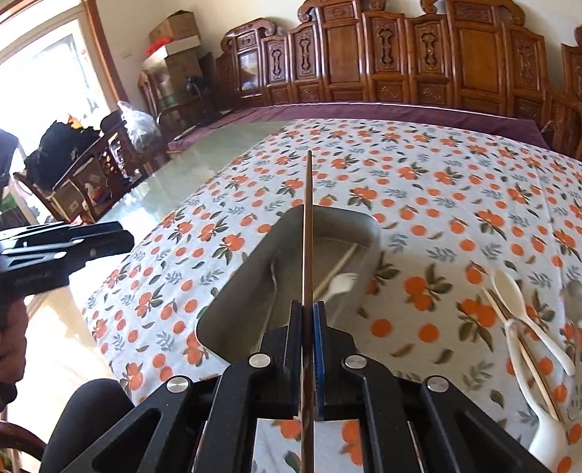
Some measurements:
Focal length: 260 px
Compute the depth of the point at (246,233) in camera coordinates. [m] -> 0.410
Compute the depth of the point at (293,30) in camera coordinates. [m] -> 1.221
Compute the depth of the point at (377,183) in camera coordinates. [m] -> 0.424
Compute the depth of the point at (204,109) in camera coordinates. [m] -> 1.722
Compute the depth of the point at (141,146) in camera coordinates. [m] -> 1.580
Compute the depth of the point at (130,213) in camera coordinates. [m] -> 0.630
